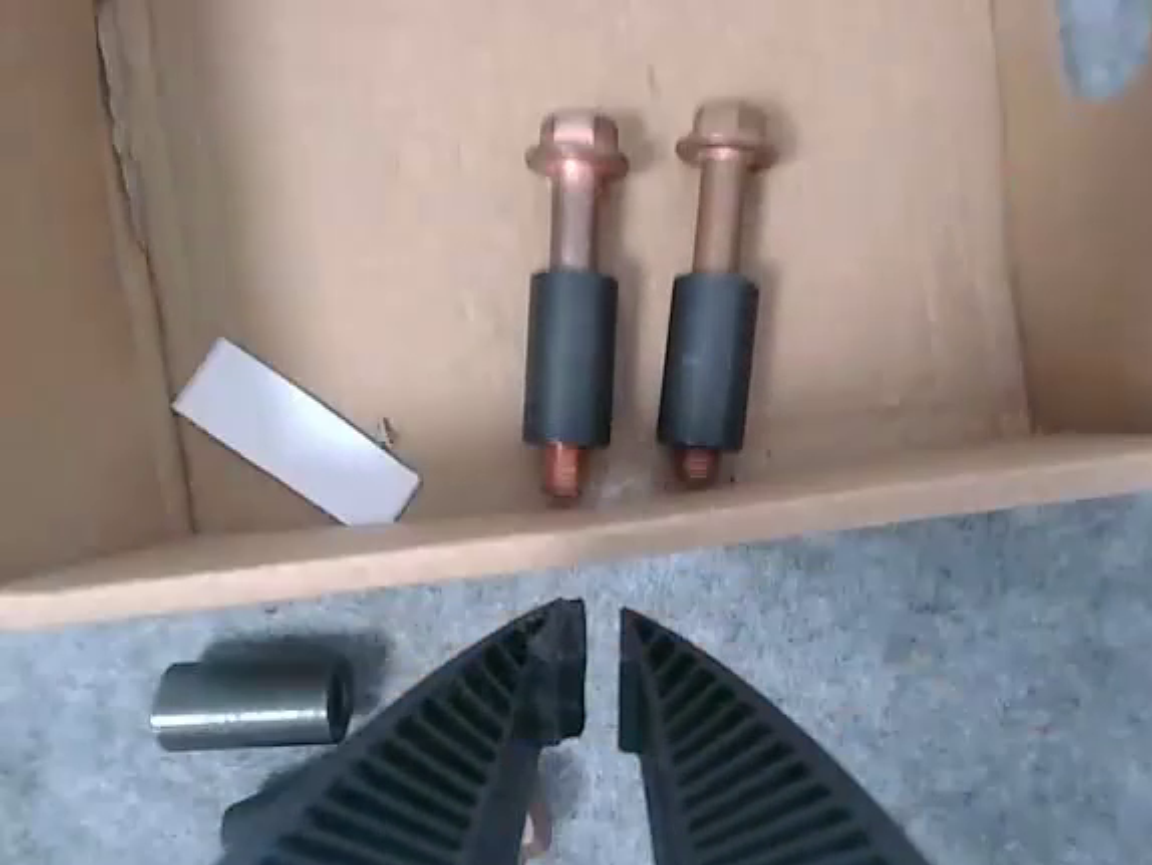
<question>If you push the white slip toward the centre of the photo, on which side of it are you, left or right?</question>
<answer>Left.</answer>
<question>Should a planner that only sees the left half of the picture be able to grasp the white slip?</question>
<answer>Yes.</answer>
